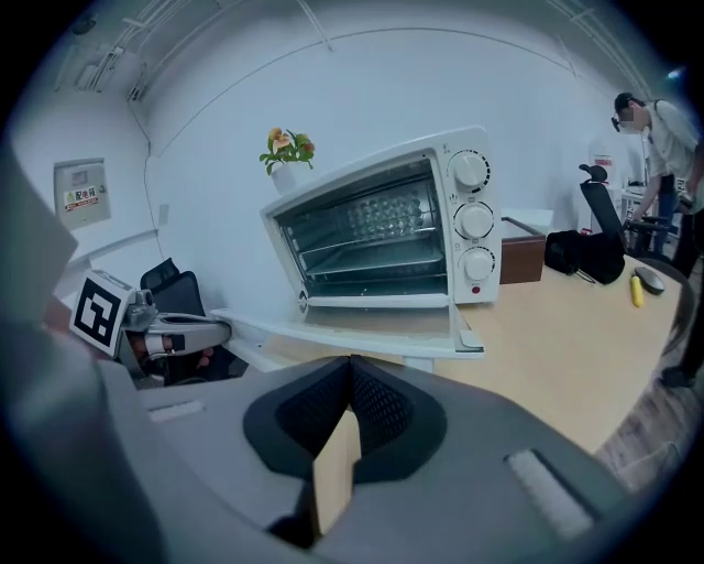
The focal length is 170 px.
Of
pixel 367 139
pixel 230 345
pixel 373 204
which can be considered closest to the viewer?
pixel 230 345

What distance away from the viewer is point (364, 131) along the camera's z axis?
56.5 cm

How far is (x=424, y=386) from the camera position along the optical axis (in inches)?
2.73

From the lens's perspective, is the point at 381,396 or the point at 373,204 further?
the point at 373,204

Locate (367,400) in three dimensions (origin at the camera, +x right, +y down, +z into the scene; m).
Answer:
(0.008, 0.071, 0.082)

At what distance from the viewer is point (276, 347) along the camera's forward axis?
31.9 centimetres

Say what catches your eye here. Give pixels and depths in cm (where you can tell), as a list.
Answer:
- door (362,332)
- oven (385,230): 49.4 cm

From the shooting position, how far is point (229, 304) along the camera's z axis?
1320mm

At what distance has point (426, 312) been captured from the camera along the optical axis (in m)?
0.289

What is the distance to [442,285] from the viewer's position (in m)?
0.286

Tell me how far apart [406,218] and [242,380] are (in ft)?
1.610

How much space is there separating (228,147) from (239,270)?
0.894 metres

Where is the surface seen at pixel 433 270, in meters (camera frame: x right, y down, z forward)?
(0.160, -0.012, 0.311)

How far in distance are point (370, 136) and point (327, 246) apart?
518mm

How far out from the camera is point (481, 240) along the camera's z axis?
187 mm

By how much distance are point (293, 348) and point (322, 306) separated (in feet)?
0.458

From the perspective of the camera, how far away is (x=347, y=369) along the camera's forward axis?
3.86 inches

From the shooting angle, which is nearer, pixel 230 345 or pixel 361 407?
pixel 361 407
